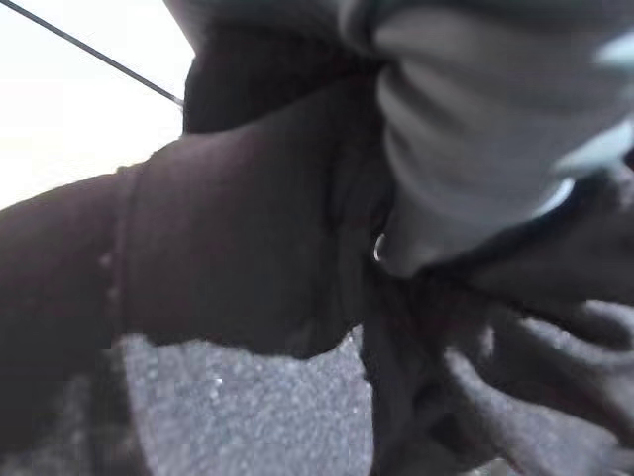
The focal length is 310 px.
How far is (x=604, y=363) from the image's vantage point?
71mm

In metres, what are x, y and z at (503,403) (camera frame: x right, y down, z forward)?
(0.044, 0.036, 0.076)

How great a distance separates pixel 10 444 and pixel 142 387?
4.6cm

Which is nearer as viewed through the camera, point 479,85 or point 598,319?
point 479,85

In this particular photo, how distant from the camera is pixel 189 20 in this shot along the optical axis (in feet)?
0.233

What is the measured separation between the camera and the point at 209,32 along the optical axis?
0.240ft

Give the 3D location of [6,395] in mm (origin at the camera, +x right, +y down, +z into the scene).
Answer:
(-75, 33, 73)

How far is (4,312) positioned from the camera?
7.5cm

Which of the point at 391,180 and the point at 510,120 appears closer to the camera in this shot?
the point at 510,120

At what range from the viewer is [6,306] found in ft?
0.242

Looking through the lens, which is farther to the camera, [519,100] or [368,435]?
[368,435]

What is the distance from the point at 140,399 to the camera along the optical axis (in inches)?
2.54

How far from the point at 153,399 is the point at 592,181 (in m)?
0.105

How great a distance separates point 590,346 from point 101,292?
113 mm

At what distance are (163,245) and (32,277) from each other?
3.0 centimetres

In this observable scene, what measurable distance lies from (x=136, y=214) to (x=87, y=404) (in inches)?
1.64

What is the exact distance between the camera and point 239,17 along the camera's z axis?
2.78 inches

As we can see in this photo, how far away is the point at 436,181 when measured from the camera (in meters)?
0.062

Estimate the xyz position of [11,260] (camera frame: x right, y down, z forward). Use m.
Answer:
(-0.072, 0.001, 0.071)

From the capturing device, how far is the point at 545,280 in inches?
2.88

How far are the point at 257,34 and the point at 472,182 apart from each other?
0.061 meters
